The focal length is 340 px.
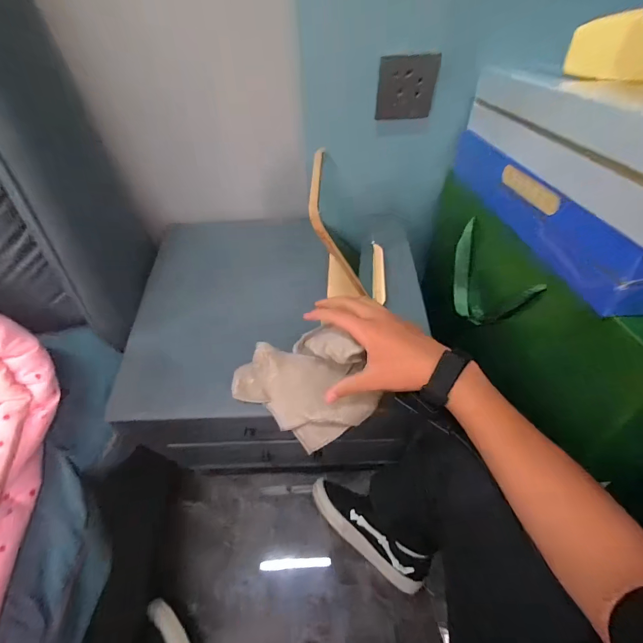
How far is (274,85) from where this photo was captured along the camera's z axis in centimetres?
59.5

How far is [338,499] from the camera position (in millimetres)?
727

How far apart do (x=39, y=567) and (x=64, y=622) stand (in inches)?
2.97

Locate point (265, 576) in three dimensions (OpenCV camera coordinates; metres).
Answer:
(-0.117, 0.538, 0.726)

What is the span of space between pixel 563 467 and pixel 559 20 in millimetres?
653

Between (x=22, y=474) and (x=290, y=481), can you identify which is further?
(x=290, y=481)

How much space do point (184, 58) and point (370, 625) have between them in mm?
1067

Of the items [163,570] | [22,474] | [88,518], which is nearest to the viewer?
[22,474]

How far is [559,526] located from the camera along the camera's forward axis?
0.30 m

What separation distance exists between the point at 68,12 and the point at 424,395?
2.131 ft

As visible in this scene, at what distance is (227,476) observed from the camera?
0.80 m

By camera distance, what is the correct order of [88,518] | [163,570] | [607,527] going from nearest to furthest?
[607,527]
[88,518]
[163,570]

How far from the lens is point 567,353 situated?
45.9 centimetres

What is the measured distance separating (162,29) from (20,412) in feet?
1.81

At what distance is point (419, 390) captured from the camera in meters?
0.36

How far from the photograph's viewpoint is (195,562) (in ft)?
2.34

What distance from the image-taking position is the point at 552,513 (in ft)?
1.00

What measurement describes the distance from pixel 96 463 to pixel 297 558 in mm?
487

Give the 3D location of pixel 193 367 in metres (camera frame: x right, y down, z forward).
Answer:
(-0.208, 0.076, 0.562)

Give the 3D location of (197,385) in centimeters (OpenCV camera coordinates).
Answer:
(-20.0, 10.2, 55.4)

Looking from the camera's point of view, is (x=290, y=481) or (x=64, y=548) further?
(x=290, y=481)

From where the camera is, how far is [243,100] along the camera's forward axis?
593 mm

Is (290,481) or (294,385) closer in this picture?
(294,385)
